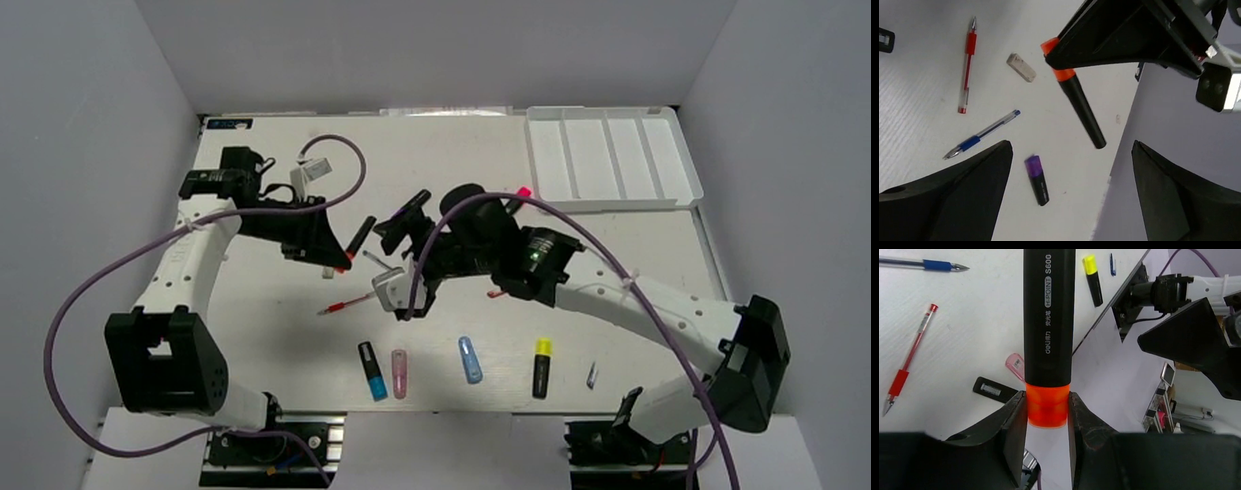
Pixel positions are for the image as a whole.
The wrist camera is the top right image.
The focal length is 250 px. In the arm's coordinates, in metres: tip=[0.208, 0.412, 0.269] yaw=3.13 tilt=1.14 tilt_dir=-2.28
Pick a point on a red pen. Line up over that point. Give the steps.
Red pen: at (968, 67)
Where the gripper would land: (905, 116)
Offset right in the image ≈ 0.079 m
Offset up in the image ≈ 0.063 m
Image right, in the arm's axes = (cos(yaw), sin(yaw)) = (cos(3.13), sin(3.13)) = (-1.000, 0.012)
Image up, in the arm's axes = (-sin(yaw), cos(yaw)) = (-0.012, -1.000)
Move = offset right × image right + offset up × image up = 0.079 × (-1.000, 0.012) + 0.063 × (-0.012, -1.000) = (-0.080, -0.062) m
Goal = tip + move = (0.208, 0.412) + (-0.080, -0.062) = (0.128, 0.350) m
Distance to move = √((-0.080)² + (-0.062)²) = 0.101 m
Already lined up (within 0.02 m)? 0.101 ≥ 0.02, so no
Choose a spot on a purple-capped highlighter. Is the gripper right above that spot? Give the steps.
Purple-capped highlighter: at (1036, 180)
Where the gripper would land: (905, 116)
Offset right in the image ≈ 0.199 m
Offset up in the image ≈ -0.135 m
Image right, in the arm's axes = (cos(yaw), sin(yaw)) = (cos(3.13), sin(3.13)) = (-1.000, 0.012)
Image up, in the arm's axes = (-sin(yaw), cos(yaw)) = (-0.012, -1.000)
Move = offset right × image right + offset up × image up = 0.199 × (-1.000, 0.012) + (-0.135) × (-0.012, -1.000) = (-0.197, 0.137) m
Goal = tip + move = (0.208, 0.412) + (-0.197, 0.137) = (0.011, 0.549) m
Distance to move = √((-0.197)² + 0.137²) = 0.240 m
Lined up (within 0.02 m)? 0.240 ≥ 0.02, so no
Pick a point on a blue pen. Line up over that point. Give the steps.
Blue pen: at (980, 135)
Where the gripper would land: (905, 116)
Offset right in the image ≈ 0.095 m
Offset up in the image ≈ -0.036 m
Image right, in the arm's axes = (cos(yaw), sin(yaw)) = (cos(3.13), sin(3.13)) = (-1.000, 0.012)
Image up, in the arm's axes = (-sin(yaw), cos(yaw)) = (-0.012, -1.000)
Move = offset right × image right + offset up × image up = 0.095 × (-1.000, 0.012) + (-0.036) × (-0.012, -1.000) = (-0.095, 0.037) m
Goal = tip + move = (0.208, 0.412) + (-0.095, 0.037) = (0.113, 0.449) m
Distance to move = √((-0.095)² + 0.037²) = 0.102 m
Already lined up (within 0.02 m)? 0.102 ≥ 0.02, so no
